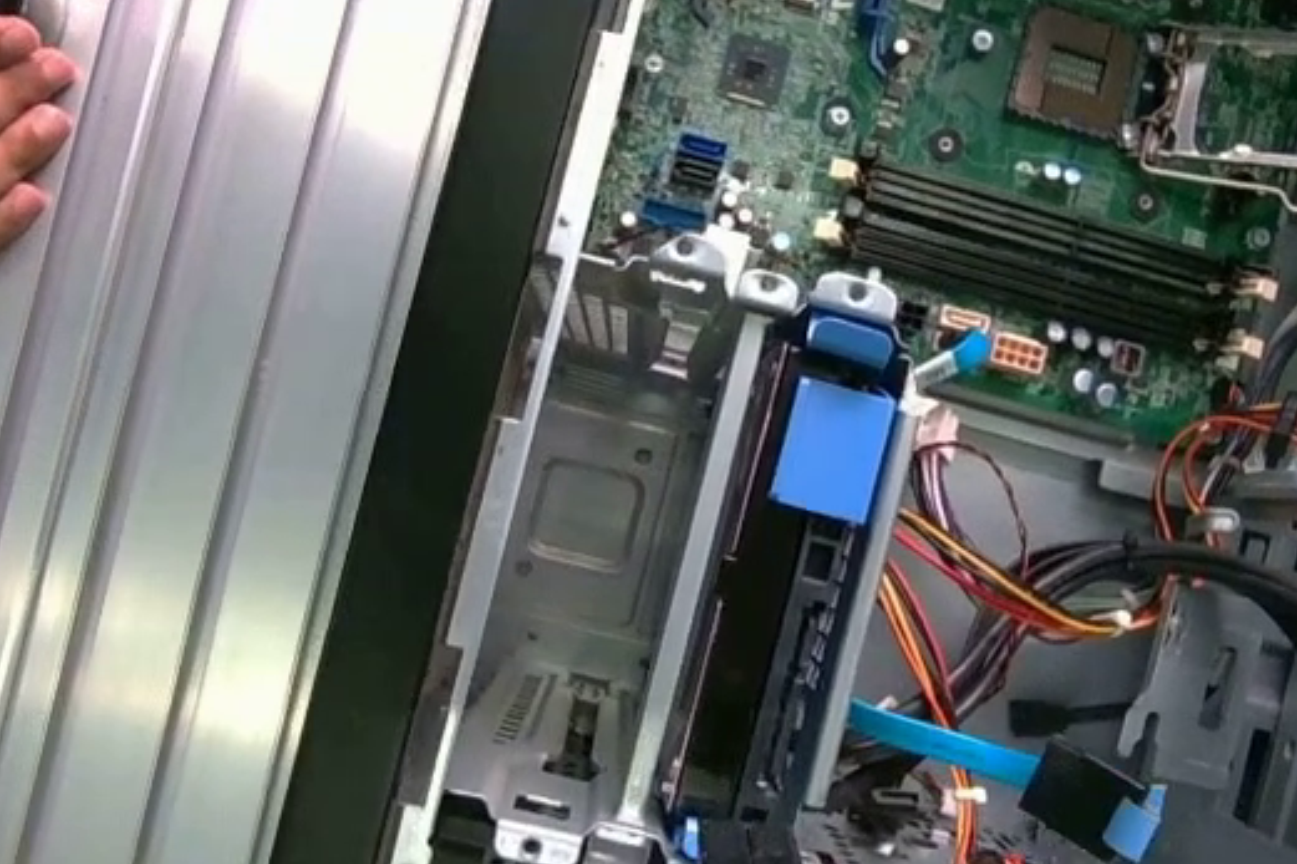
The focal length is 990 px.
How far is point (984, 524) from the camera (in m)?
0.36
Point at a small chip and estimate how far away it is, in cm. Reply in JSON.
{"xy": [755, 65], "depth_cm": 33.8}
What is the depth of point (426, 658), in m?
0.18
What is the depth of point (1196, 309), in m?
0.34
